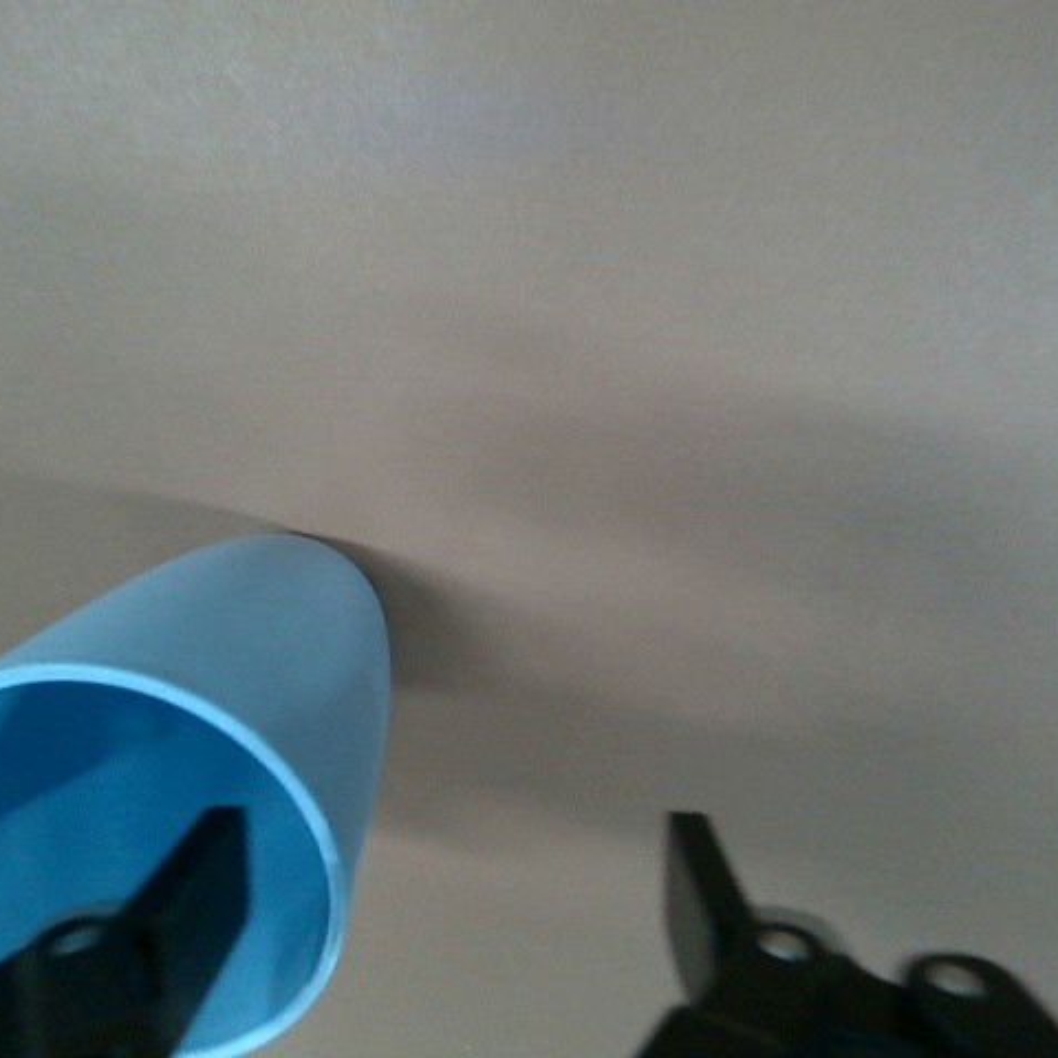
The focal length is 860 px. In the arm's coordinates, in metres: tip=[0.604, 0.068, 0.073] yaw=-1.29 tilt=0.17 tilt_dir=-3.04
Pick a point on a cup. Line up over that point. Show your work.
Cup: at (228, 677)
Spot straight below the gripper: (485, 668)
Offset right in the picture ≈ -0.036 m
Offset up in the picture ≈ 0.043 m
Picture right, in the arm's axes = (cos(yaw), sin(yaw)) = (cos(-1.29), sin(-1.29)) = (0.277, -0.961)
Picture up, in the arm's axes = (-sin(yaw), cos(yaw)) = (0.961, 0.277)
Move = offset right × picture right + offset up × picture up = -0.036 × (0.277, -0.961) + 0.043 × (0.961, 0.277) = (0.031, 0.047) m
New position = tip + move = (0.604, 0.068) + (0.031, 0.047) = (0.635, 0.115) m
Distance to move = √(0.031² + 0.047²) = 0.056 m
Lined up already (within 0.02 m)? 0.056 ≥ 0.02, so no
